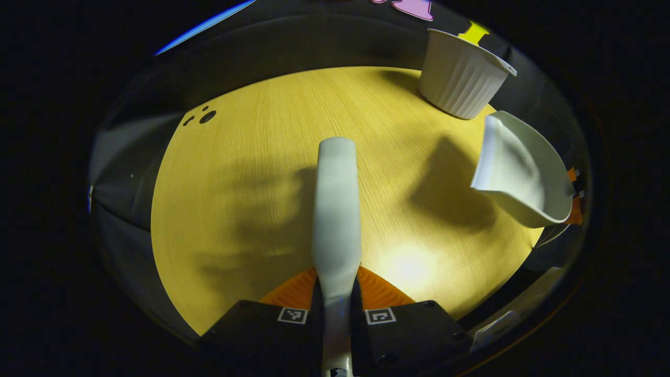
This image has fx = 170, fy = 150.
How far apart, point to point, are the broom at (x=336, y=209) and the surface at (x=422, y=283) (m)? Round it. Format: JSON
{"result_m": 0.18}
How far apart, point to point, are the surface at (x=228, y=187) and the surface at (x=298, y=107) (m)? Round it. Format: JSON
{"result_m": 0.23}
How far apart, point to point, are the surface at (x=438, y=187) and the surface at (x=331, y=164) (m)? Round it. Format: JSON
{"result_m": 0.19}
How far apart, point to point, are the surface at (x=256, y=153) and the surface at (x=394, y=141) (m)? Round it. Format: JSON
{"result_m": 0.24}
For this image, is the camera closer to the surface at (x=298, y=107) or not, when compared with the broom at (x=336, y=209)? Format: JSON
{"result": false}
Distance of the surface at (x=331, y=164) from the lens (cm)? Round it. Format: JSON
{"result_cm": 14}
